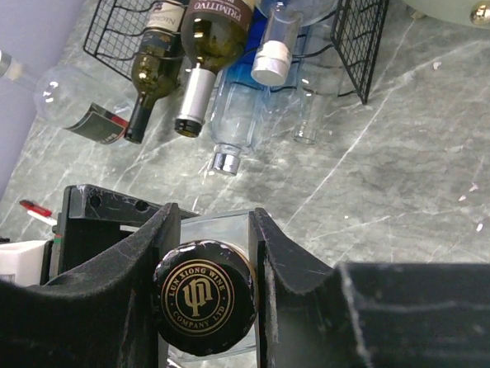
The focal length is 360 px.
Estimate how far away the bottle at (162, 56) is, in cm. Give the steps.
True size: about 7.1 cm
Edge pixels: (137, 52), (181, 60)
Size in pixels = sqrt((181 - 137)^2 + (60 - 52)^2) = 45 px
Depth = focal length * true size / size in pixels = 360 * 7.1 / 45 = 56.8 cm
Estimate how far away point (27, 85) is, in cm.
48.6
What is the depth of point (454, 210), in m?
0.366
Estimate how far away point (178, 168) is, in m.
0.559
